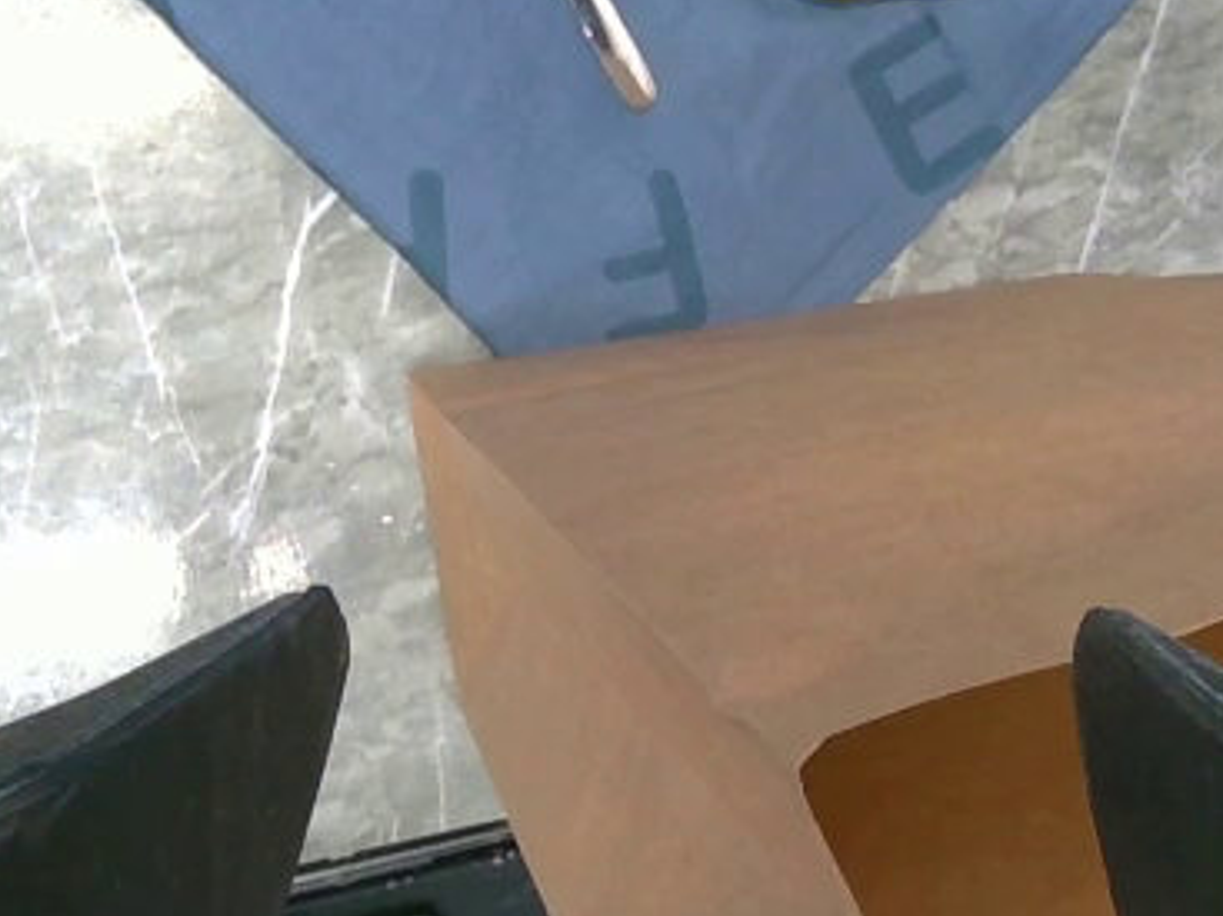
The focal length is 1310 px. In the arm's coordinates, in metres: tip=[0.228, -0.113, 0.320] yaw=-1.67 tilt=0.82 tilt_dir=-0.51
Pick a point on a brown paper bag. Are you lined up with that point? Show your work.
Brown paper bag: pixel (771, 577)
Where the gripper would land, going straight down: (380, 395)
Offset right in the image ≈ 0.033 m
Offset up in the image ≈ -0.009 m
Image right, in the arm's axes = (cos(yaw), sin(yaw)) = (cos(-1.67), sin(-1.67)) = (-0.099, -0.995)
Image up, in the arm's axes = (-sin(yaw), cos(yaw)) = (0.995, -0.099)
Move = offset right × image right + offset up × image up = 0.033 × (-0.099, -0.995) + (-0.009) × (0.995, -0.099) = (-0.012, -0.032) m
Target = tip + move = (0.228, -0.113) + (-0.012, -0.032) = (0.216, -0.145) m
Length of the move = √((-0.012)² + (-0.032)²) = 0.034 m
Lined up (within 0.02 m)? 0.034 ≥ 0.02, so no
